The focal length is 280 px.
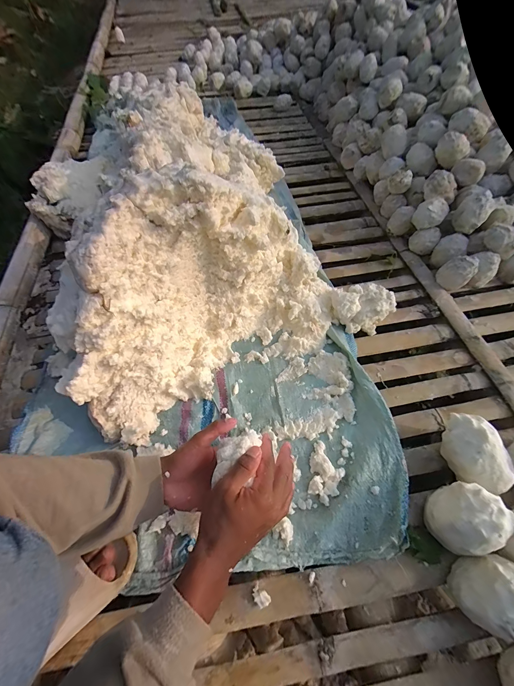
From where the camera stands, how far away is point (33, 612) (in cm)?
14.6

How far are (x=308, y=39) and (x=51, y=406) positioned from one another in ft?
6.14

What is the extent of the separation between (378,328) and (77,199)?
33.81 inches

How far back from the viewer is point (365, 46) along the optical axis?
3.449 ft

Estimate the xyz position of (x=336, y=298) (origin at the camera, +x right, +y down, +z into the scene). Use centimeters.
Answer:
(17.4, -9.9, 61.2)

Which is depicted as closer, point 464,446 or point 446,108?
point 464,446

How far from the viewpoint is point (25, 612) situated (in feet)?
0.46

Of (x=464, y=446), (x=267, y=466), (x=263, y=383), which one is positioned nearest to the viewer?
(x=267, y=466)

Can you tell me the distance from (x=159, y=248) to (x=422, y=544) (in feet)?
2.00

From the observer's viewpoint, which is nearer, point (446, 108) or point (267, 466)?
point (267, 466)

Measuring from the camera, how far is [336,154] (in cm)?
105.0

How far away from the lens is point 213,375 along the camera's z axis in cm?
58.0

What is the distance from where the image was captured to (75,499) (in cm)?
31.4

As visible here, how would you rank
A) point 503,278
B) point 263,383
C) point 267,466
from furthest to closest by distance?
point 503,278 → point 263,383 → point 267,466

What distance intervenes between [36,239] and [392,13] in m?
1.50

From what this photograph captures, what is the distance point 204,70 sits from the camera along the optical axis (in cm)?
150.1

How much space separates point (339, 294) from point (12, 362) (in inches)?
63.82

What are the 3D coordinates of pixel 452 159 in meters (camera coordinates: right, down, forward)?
(0.496, -0.466, 0.708)

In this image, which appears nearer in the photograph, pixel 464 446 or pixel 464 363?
pixel 464 446

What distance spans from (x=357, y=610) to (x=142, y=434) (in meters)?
0.43

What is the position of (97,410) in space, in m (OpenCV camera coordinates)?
(-0.290, 0.122, 0.506)

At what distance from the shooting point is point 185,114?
78.4cm

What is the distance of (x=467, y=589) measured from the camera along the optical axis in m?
0.36
